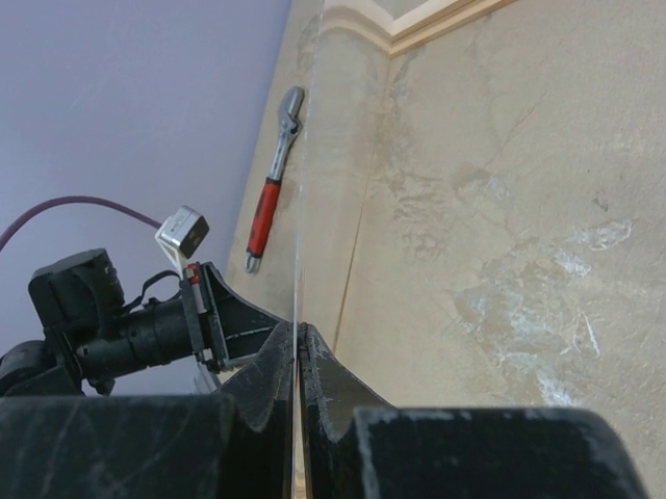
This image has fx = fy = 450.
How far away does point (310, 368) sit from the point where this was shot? 99 millimetres
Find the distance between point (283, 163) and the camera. 595 millimetres
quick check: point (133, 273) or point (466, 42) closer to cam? point (466, 42)
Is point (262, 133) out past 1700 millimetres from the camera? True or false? false
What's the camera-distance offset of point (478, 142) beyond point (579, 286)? 78 millimetres
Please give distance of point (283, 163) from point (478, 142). 323 millimetres
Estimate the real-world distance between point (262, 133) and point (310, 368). 648 millimetres
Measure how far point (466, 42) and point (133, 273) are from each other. 560 millimetres
